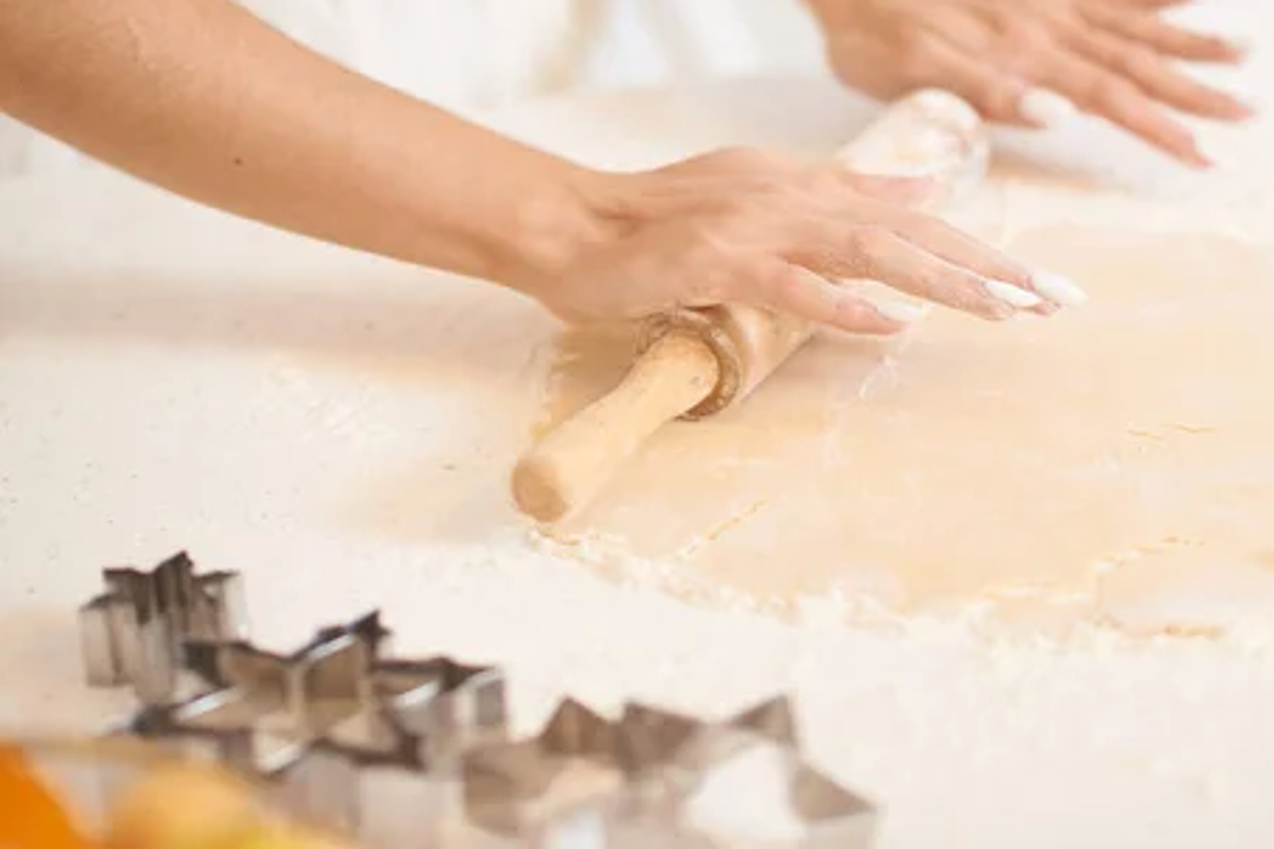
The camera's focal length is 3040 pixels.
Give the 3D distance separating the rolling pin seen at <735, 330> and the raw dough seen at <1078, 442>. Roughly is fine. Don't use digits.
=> one hundred seventeen millimetres
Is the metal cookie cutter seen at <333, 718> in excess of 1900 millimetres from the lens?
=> no
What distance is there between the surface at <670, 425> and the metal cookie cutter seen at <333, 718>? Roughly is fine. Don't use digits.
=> two hundred ten millimetres
